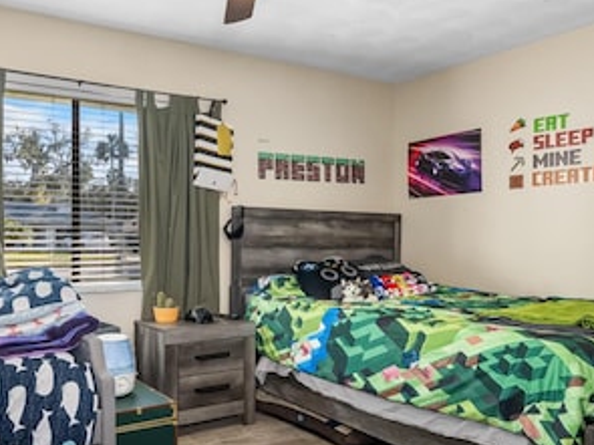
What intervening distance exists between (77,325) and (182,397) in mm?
998

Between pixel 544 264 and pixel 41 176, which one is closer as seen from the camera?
pixel 41 176

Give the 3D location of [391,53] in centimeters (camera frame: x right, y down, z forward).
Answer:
(63, -121, 413)

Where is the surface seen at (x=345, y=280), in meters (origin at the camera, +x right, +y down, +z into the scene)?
(0.27, 0.37, 3.62)

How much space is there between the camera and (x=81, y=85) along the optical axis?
125 inches

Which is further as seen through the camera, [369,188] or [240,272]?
[369,188]

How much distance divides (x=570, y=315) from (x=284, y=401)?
5.24 ft

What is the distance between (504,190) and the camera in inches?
166

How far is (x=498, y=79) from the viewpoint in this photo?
4249 mm

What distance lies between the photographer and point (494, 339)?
242cm

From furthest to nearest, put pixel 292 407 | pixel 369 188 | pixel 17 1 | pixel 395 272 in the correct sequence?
1. pixel 369 188
2. pixel 395 272
3. pixel 292 407
4. pixel 17 1

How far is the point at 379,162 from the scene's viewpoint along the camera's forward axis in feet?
16.0

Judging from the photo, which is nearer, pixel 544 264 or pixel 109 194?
pixel 109 194

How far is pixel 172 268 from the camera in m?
3.49

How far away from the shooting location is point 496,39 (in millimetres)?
3973

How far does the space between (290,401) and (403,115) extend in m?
2.68

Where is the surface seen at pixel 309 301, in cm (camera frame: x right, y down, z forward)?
(4, 48, 341)

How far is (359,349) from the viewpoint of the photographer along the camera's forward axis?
287 centimetres

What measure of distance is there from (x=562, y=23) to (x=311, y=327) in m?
2.44

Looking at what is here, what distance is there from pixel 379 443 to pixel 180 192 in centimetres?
189

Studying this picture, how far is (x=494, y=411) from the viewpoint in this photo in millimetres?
2345

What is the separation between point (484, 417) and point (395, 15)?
2.28 metres

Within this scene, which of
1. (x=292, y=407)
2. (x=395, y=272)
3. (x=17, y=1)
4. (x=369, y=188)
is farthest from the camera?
(x=369, y=188)
